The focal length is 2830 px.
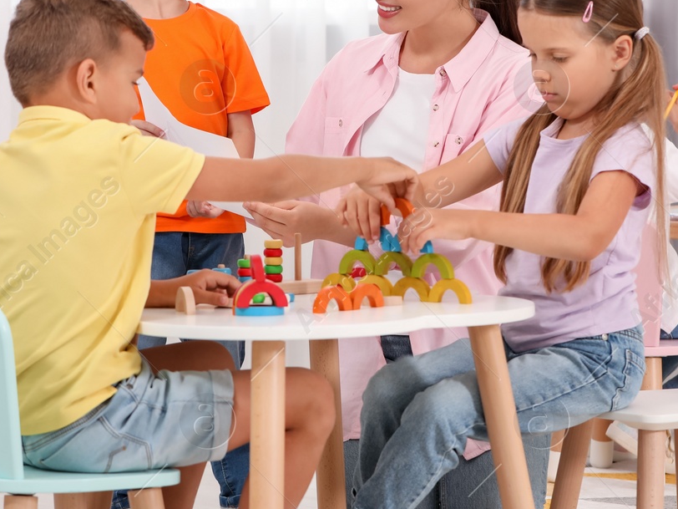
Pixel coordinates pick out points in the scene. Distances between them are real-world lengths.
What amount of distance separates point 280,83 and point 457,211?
3.98 meters

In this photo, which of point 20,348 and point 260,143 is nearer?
point 20,348

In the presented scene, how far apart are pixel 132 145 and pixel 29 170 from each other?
153 mm

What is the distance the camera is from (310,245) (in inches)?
333

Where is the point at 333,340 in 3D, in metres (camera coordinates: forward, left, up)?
(4.76, 0.01, -0.14)

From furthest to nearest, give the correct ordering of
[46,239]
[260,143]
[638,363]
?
[260,143] → [638,363] → [46,239]

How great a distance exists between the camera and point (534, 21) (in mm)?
4354

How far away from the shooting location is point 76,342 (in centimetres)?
376

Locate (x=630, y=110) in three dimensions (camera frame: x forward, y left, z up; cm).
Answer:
(433, -45, 22)

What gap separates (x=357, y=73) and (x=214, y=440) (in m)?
1.45

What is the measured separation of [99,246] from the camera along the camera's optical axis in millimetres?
3745

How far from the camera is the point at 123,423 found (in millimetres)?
3738

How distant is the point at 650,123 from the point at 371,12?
4.02 meters

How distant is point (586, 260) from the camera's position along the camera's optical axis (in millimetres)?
4201

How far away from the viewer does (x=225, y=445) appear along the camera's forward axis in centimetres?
390

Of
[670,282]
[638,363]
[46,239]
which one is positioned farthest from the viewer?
[670,282]

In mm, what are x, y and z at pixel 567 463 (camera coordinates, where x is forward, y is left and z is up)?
(4473, -361, -330)

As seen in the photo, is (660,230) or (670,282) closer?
(660,230)

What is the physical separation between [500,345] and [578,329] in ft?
1.08

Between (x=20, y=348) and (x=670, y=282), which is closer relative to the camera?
(x=20, y=348)

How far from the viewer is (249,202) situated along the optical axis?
4560mm

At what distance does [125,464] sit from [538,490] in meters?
1.41

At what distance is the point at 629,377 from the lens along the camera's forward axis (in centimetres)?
432
